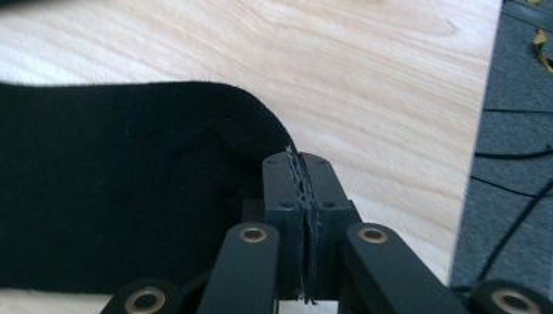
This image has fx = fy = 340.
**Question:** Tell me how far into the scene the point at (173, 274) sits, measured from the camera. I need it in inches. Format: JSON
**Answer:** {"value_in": 3.9}

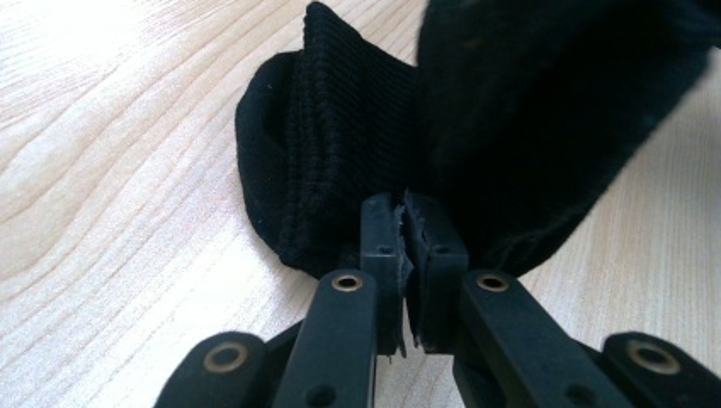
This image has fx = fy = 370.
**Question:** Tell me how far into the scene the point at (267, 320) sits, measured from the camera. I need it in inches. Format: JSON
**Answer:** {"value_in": 3.9}

